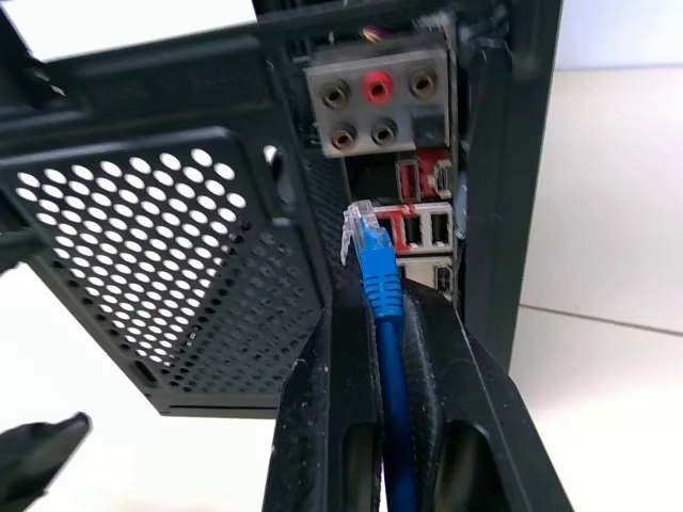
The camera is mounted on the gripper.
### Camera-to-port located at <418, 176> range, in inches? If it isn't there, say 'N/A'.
5.0 in

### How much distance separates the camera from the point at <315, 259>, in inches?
5.9 in

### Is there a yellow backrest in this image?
nope

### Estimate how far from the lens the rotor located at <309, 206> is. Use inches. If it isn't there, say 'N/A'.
N/A

